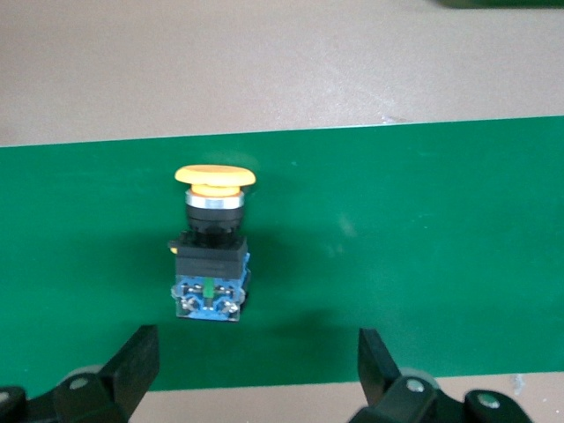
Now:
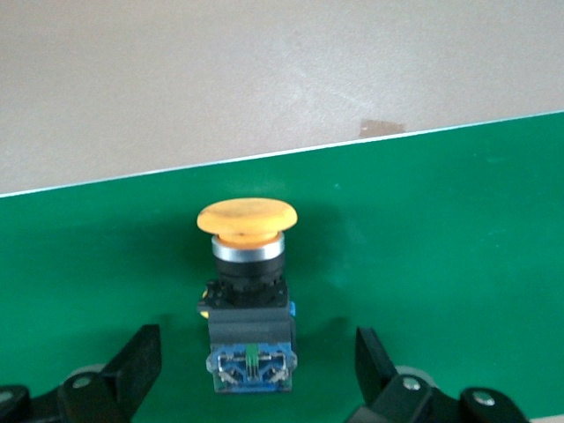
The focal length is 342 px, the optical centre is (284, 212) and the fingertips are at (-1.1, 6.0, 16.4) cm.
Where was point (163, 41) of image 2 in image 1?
[222, 34]
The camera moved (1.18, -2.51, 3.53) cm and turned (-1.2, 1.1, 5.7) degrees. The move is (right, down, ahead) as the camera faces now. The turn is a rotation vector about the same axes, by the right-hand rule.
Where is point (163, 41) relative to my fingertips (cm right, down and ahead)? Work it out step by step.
Same point in image 1: (222, 34)
Lens distortion: small
Without the rotation = (222, 34) rotated by (1.2, -1.1, -5.7) degrees = (196, 32)
Disparity in x = 196 - 163 = 33 px
Pixels from centre = 196 - 284 = -88 px
Depth = (focal length * move right - pixels from centre * move ahead) / disparity = (342 * 1.18 - (-88) * 3.53) / 33 = (403.56 - (-310.64)) / 33 = 714.2 / 33 = 21.6 cm
Right of the camera ~ -7.8 cm
Down from the camera ~ -10.9 cm
From the fingertips = (right, down, depth) - fingertips = (-7.8, -10.9, 21.6) - (-1.1, 6.0, 16.4) = (-6.7, -16.9, 5.2) cm
Between the fingers? no
